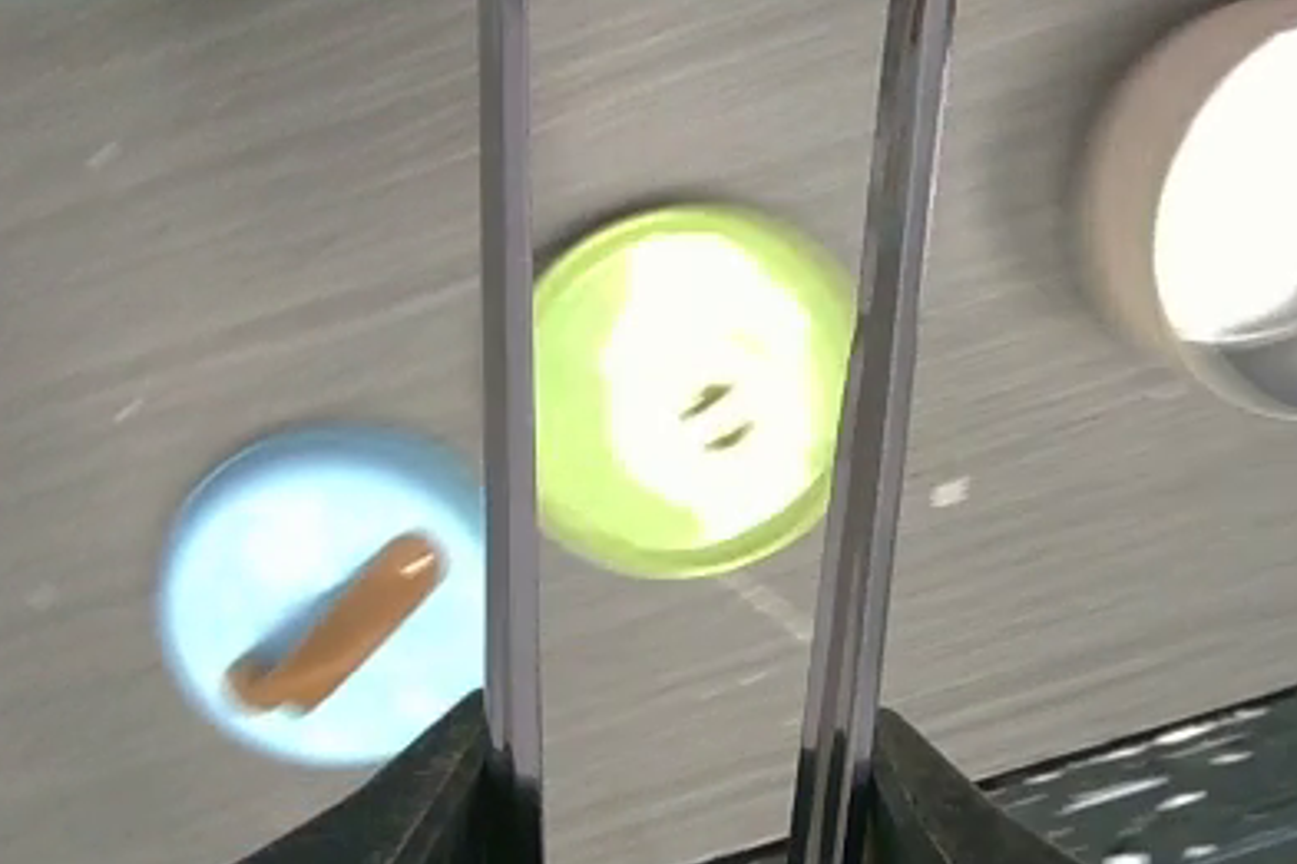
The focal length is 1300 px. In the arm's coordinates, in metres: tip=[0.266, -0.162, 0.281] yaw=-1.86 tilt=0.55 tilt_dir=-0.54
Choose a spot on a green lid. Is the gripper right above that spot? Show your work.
Green lid: at (696, 326)
Spot straight below the gripper: (556, 338)
Offset right in the image: about 0.043 m
Offset up in the image: about 0.002 m
Image right, in the arm's axes = (cos(yaw), sin(yaw)) = (cos(-1.86), sin(-1.86)) = (-0.285, -0.958)
Image up, in the arm's axes = (-sin(yaw), cos(yaw)) = (0.958, -0.285)
Move = offset right * image right + offset up * image up = 0.043 * (-0.285, -0.958) + 0.002 * (0.958, -0.285) = (-0.010, -0.042) m
Target = tip + move = (0.266, -0.162) + (-0.010, -0.042) = (0.256, -0.204) m
Length of the move = sqrt((-0.010)^2 + (-0.042)^2) = 0.043 m
Lined up (within 0.02 m)? 0.043 >= 0.02, so no
